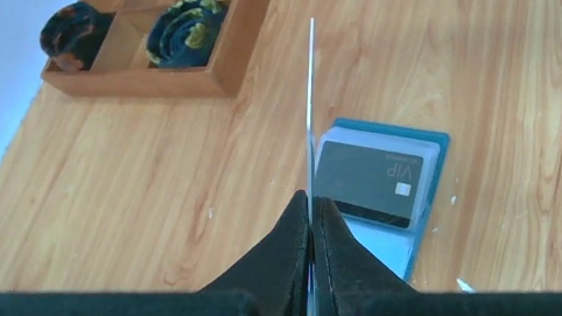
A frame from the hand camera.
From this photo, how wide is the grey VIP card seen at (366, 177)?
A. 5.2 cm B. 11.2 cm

A. 5.2 cm

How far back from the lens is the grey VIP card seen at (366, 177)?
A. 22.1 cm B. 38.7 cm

B. 38.7 cm

